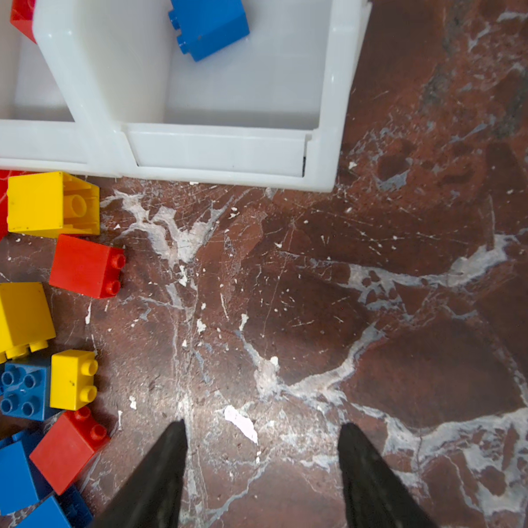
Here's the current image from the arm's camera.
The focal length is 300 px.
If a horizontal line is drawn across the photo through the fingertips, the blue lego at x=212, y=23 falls above it.
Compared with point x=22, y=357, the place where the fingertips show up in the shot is lower.
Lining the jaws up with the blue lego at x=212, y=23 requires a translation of 3 cm left and 13 cm up.
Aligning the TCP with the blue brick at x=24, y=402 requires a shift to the left.
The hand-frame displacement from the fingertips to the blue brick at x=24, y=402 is 15 cm left, 7 cm down and 7 cm forward.
